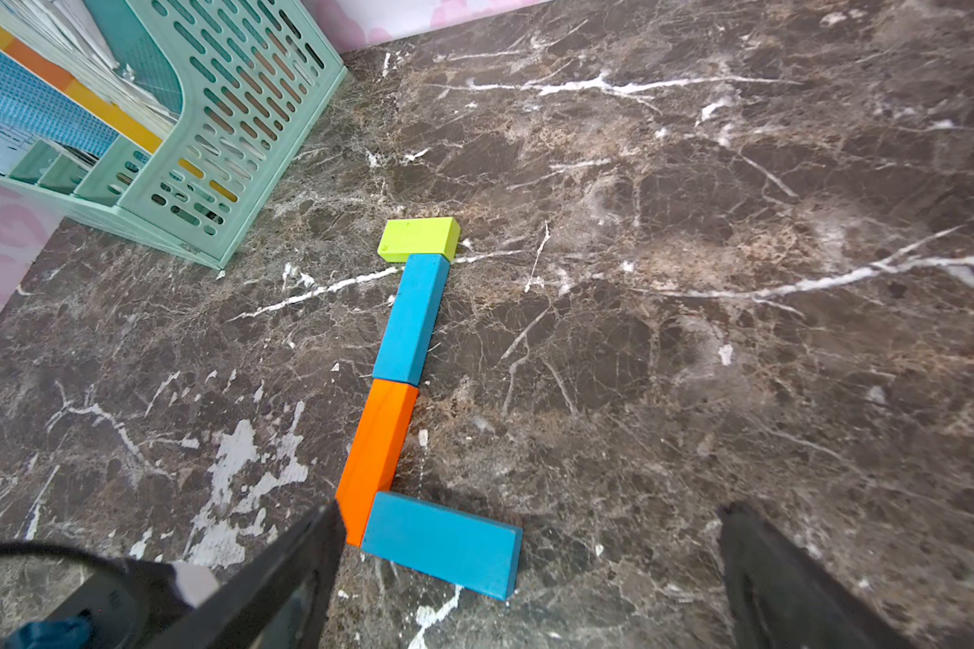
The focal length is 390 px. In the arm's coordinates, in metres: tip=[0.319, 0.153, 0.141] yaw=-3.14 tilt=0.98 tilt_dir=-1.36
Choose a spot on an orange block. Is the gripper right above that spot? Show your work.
Orange block: at (383, 424)
Spot straight below the gripper: (601, 526)
Gap right in the image ~ -0.132 m
Gap up in the image ~ 0.051 m
Image right, in the arm's axes = (cos(yaw), sin(yaw)) = (cos(-3.14), sin(-3.14)) = (-1.000, -0.002)
Image up, in the arm's axes = (-sin(yaw), cos(yaw)) = (0.002, -1.000)
Move = gap right * image right + gap up * image up = -0.132 * (-1.000, -0.002) + 0.051 * (0.002, -1.000) = (0.132, -0.051) m
Target = tip + move = (0.319, 0.153) + (0.132, -0.051) = (0.451, 0.102) m
Distance to move = sqrt(0.132**2 + (-0.051)**2) = 0.142 m
Lined up (within 0.02 m)? 0.142 >= 0.02, so no
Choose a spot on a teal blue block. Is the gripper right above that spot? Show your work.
Teal blue block: at (457, 546)
Spot straight below the gripper: (601, 526)
Gap right in the image ~ -0.075 m
Gap up in the image ~ -0.010 m
Image right, in the arm's axes = (cos(yaw), sin(yaw)) = (cos(-3.14), sin(-3.14)) = (-1.000, -0.002)
Image up, in the arm's axes = (-sin(yaw), cos(yaw)) = (0.002, -1.000)
Move = gap right * image right + gap up * image up = -0.075 * (-1.000, -0.002) + (-0.010) * (0.002, -1.000) = (0.075, 0.010) m
Target = tip + move = (0.319, 0.153) + (0.075, 0.010) = (0.394, 0.163) m
Distance to move = sqrt(0.075**2 + 0.010**2) = 0.076 m
Lined up (within 0.02 m)? 0.076 >= 0.02, so no
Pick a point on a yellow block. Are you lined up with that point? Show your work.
Yellow block: at (410, 237)
Spot straight below the gripper: (601, 526)
Gap right in the image ~ -0.131 m
Gap up in the image ~ 0.183 m
Image right, in the arm's axes = (cos(yaw), sin(yaw)) = (cos(-3.14), sin(-3.14)) = (-1.000, -0.002)
Image up, in the arm's axes = (-sin(yaw), cos(yaw)) = (0.002, -1.000)
Move = gap right * image right + gap up * image up = -0.131 * (-1.000, -0.002) + 0.183 * (0.002, -1.000) = (0.131, -0.183) m
Target = tip + move = (0.319, 0.153) + (0.131, -0.183) = (0.450, -0.030) m
Distance to move = sqrt(0.131**2 + (-0.183)**2) = 0.225 m
Lined up (within 0.02 m)? 0.225 >= 0.02, so no
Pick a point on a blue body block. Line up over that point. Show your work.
Blue body block: at (399, 364)
Spot straight below the gripper: (601, 526)
Gap right in the image ~ -0.126 m
Gap up in the image ~ 0.087 m
Image right, in the arm's axes = (cos(yaw), sin(yaw)) = (cos(-3.14), sin(-3.14)) = (-1.000, -0.002)
Image up, in the arm's axes = (-sin(yaw), cos(yaw)) = (0.002, -1.000)
Move = gap right * image right + gap up * image up = -0.126 * (-1.000, -0.002) + 0.087 * (0.002, -1.000) = (0.126, -0.087) m
Target = tip + move = (0.319, 0.153) + (0.126, -0.087) = (0.445, 0.066) m
Distance to move = sqrt(0.126**2 + (-0.087)**2) = 0.153 m
Lined up before the move (within 0.02 m)? 0.153 >= 0.02, so no
